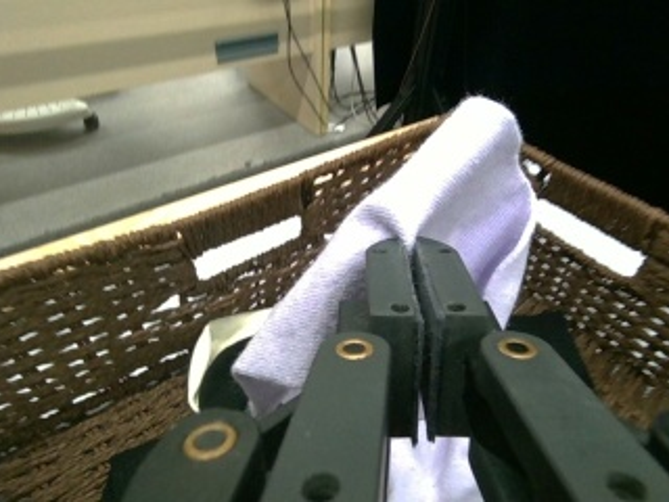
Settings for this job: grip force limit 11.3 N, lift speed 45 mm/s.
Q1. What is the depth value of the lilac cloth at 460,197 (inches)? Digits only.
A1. 5.2

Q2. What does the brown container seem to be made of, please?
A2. It seems to be made of woven, cord-like strands.

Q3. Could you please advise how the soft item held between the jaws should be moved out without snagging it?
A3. Lift it slowly straight up.

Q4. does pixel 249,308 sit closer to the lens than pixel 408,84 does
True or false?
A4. True.

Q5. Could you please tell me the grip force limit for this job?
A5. The grip force limit is 11.3 N.

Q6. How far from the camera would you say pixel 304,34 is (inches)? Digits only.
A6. 62.0

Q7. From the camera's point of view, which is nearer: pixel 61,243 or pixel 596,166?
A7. pixel 61,243

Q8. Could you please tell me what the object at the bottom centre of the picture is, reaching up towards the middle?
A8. It is a dark two-jawed gripper.

